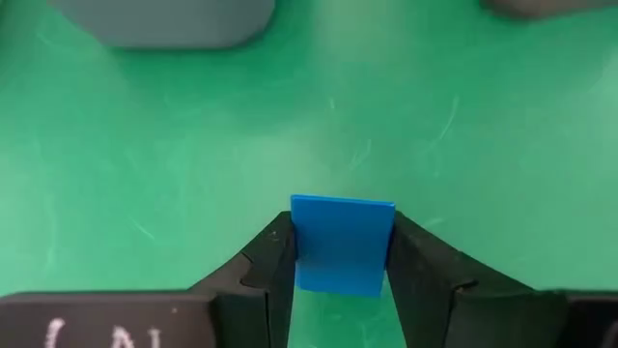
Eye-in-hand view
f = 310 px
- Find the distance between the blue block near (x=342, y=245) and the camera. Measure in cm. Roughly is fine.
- 9 cm
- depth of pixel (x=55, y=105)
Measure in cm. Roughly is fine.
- 18 cm
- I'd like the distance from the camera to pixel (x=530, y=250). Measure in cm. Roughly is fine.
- 14 cm
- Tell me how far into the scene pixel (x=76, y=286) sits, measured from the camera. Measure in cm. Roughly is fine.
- 15 cm
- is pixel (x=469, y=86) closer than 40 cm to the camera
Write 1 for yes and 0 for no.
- 1
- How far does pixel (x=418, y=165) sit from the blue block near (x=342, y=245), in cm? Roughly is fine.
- 8 cm
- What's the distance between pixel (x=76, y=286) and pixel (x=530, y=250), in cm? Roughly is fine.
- 21 cm
